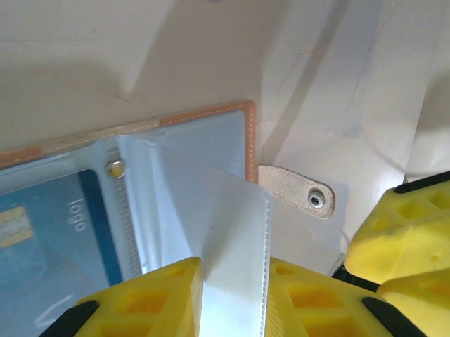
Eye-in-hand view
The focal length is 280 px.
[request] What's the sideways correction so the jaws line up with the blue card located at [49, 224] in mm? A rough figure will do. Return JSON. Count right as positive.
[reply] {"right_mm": -57}
